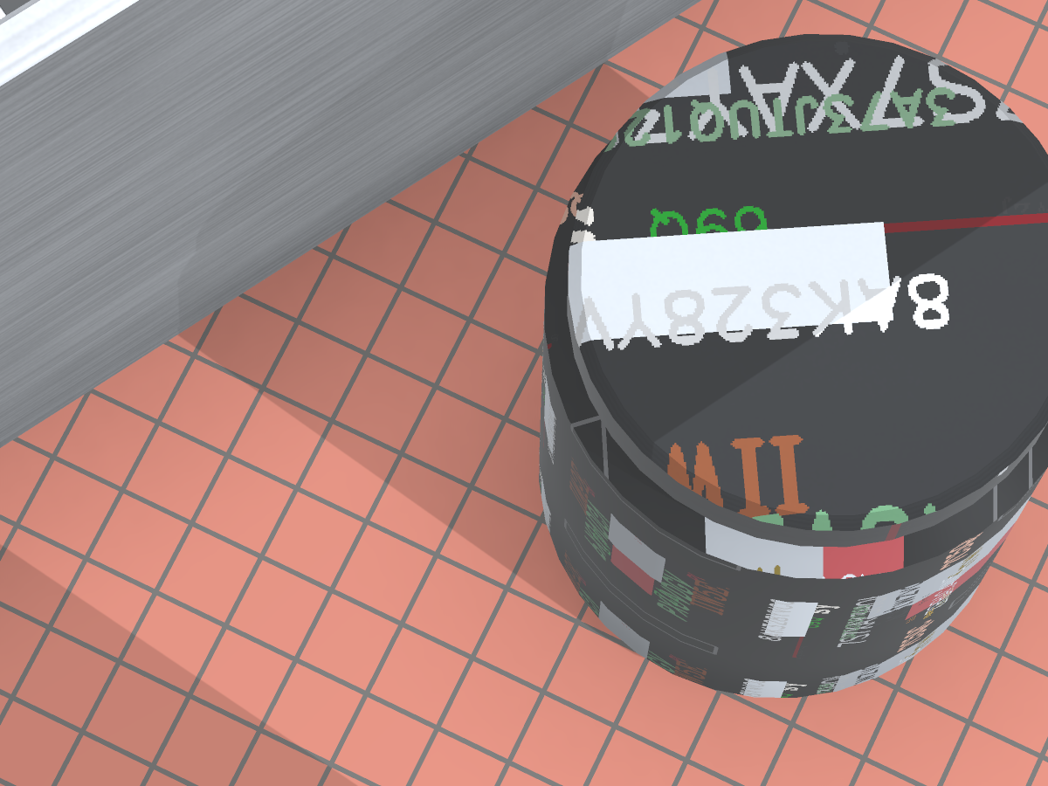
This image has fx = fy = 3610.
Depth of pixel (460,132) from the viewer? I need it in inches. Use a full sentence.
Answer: The camera sees pixel (460,132) at a depth of 27.1 inches.
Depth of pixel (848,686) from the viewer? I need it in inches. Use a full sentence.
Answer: The camera sees pixel (848,686) at a depth of 26.6 inches.
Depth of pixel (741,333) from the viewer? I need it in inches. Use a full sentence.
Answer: The camera sees pixel (741,333) at a depth of 22.3 inches.
